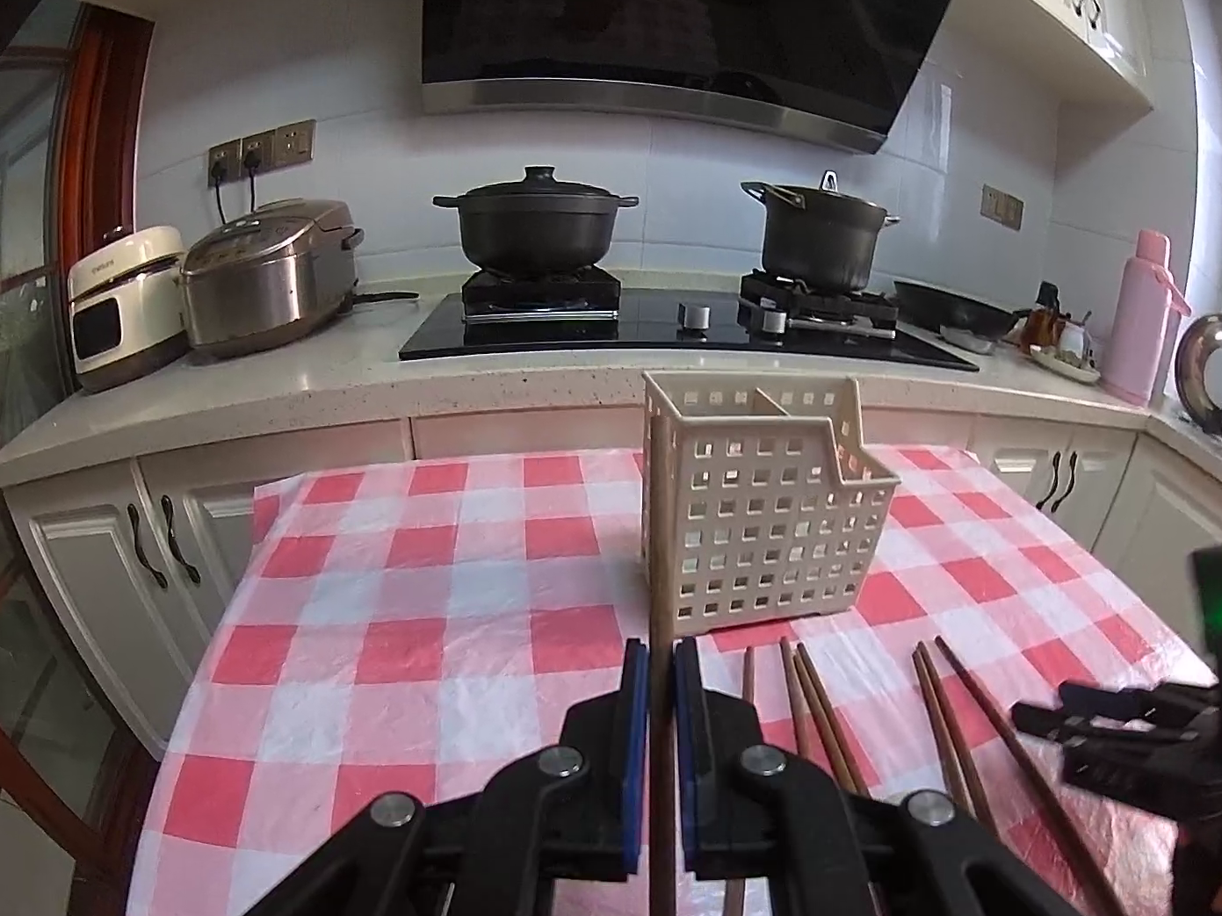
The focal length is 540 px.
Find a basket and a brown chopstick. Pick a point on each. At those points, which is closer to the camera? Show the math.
Basket: at (769, 498), depth ≈ 29.4 cm
Brown chopstick: at (1076, 847), depth ≈ 19.5 cm
Compare the depths: 19.5 < 29.4
Answer: brown chopstick
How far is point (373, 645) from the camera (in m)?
0.307
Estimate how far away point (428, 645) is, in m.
0.314
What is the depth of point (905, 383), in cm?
60.0
